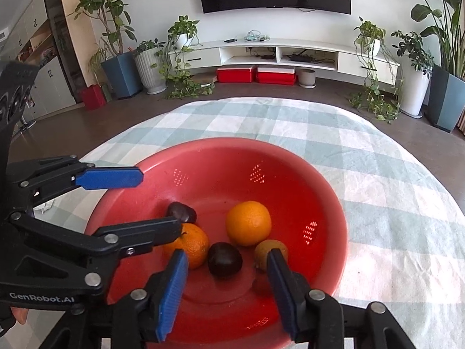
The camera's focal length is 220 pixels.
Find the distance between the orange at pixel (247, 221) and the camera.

167 millimetres

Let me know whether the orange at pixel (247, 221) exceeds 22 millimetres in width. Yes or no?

yes

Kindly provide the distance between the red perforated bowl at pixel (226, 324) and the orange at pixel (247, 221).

80 millimetres

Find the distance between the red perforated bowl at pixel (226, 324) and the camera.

129 millimetres

